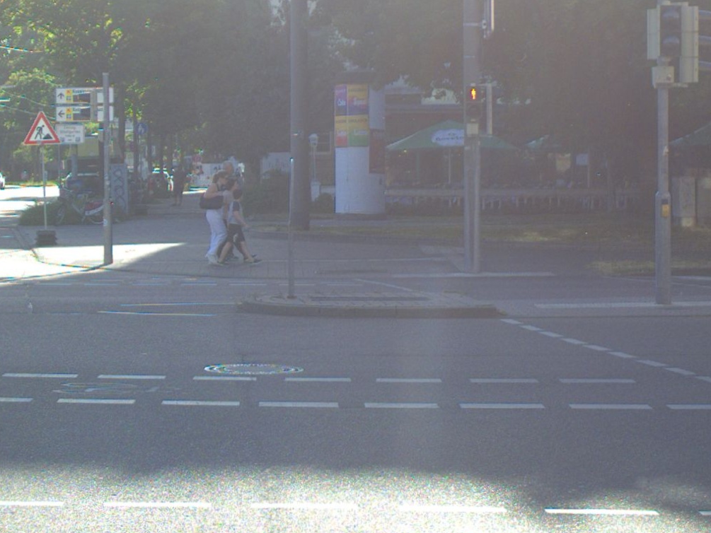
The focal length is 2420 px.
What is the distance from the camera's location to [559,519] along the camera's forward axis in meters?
11.3

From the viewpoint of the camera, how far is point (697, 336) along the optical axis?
2217 centimetres

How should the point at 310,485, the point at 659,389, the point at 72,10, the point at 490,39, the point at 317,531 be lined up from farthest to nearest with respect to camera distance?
the point at 72,10 > the point at 490,39 > the point at 659,389 > the point at 310,485 > the point at 317,531

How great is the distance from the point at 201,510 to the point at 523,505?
65.0 inches

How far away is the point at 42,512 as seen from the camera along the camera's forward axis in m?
11.1

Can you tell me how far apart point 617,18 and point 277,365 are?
25437 mm

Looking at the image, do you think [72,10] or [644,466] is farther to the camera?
[72,10]

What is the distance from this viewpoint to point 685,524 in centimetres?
1141

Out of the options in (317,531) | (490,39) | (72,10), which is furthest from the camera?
(72,10)

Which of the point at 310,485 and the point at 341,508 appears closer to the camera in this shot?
the point at 341,508

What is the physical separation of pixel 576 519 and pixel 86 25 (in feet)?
217

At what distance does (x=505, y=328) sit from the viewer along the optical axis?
23.0 m

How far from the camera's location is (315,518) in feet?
36.7

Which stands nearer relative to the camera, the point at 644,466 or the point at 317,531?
the point at 317,531

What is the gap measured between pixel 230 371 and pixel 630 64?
26.8 meters

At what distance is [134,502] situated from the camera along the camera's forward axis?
38.1 feet

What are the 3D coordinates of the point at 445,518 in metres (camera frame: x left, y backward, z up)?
(-0.42, -11.36, -1.17)

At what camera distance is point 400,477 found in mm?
12781

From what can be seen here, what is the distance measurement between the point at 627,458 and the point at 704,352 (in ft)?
22.8

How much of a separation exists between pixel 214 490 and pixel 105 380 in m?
6.01

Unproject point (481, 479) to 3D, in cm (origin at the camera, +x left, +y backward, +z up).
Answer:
(-66, -1275, -111)

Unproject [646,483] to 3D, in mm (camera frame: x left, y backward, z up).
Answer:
(-1521, -12772, -1128)

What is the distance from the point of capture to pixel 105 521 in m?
11.0
